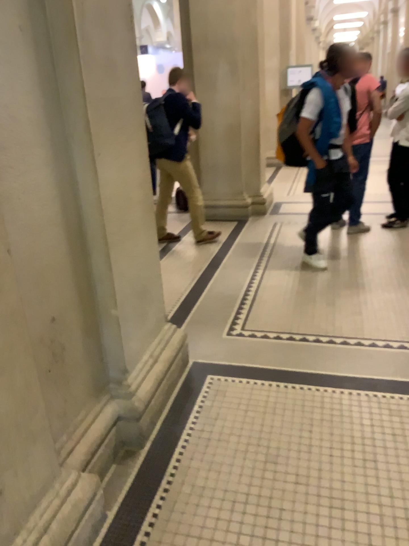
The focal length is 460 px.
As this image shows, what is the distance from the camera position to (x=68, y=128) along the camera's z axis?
5.50 ft

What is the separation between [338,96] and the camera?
363 cm

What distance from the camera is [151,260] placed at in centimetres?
230

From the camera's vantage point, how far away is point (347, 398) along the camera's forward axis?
2289 millimetres

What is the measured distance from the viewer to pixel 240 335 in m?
2.95

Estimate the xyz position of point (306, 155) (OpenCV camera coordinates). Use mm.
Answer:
(805, -917, 3639)

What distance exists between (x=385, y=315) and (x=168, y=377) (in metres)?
1.58

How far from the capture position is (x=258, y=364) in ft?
8.60

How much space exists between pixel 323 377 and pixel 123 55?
1853mm

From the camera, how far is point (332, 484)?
1.80m

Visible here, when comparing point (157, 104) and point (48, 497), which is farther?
point (157, 104)

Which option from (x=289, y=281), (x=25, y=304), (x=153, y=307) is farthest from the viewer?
(x=289, y=281)

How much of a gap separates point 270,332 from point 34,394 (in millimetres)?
1825

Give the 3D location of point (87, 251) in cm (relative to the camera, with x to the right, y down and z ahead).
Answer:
(-47, -8, 184)

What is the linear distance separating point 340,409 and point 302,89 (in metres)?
2.46

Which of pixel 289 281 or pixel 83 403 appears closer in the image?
pixel 83 403

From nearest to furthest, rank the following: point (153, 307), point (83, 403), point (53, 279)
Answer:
point (53, 279)
point (83, 403)
point (153, 307)

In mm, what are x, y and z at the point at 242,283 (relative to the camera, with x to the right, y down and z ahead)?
(304, 99, 3721)

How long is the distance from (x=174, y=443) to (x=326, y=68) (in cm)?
299

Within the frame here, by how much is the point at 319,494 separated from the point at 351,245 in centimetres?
304

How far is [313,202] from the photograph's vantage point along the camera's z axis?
3850 millimetres

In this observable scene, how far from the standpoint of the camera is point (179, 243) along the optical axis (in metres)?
4.80

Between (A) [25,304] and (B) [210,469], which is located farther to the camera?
(B) [210,469]
